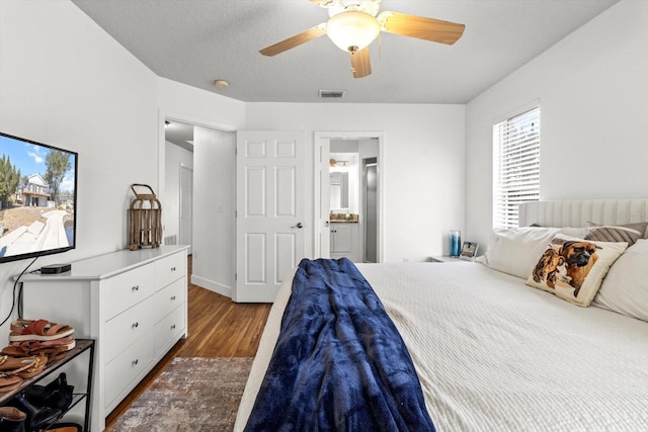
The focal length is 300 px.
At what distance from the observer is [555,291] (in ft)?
5.10

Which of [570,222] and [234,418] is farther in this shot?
[570,222]

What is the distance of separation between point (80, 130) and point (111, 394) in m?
1.74

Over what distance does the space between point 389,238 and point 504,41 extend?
2400 millimetres

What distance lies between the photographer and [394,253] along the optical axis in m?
4.00

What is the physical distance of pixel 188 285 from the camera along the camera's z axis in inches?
181

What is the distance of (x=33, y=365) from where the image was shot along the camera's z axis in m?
1.24

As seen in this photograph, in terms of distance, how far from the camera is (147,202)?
288 centimetres

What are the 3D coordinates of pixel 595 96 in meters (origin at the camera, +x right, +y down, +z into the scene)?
(1.96, -0.86, 2.14)

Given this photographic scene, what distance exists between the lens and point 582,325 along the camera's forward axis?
1179 millimetres

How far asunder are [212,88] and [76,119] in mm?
1669

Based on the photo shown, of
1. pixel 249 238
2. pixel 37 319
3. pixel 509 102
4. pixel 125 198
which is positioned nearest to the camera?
pixel 37 319

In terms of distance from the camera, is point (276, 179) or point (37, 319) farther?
point (276, 179)

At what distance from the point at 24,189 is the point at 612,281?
2.86 meters

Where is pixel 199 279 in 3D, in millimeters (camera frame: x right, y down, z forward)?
(-1893, 973, 4523)

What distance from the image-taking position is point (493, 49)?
2582 mm

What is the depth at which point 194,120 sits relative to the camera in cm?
338

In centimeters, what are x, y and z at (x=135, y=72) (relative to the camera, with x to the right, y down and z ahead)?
(-172, -131, 271)

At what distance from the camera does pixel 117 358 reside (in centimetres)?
174

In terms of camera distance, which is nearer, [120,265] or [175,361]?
[120,265]

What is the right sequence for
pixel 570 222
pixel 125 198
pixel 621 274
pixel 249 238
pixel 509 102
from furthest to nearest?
1. pixel 249 238
2. pixel 509 102
3. pixel 125 198
4. pixel 570 222
5. pixel 621 274

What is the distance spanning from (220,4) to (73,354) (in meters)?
2.23

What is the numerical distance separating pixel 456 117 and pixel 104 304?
13.8ft
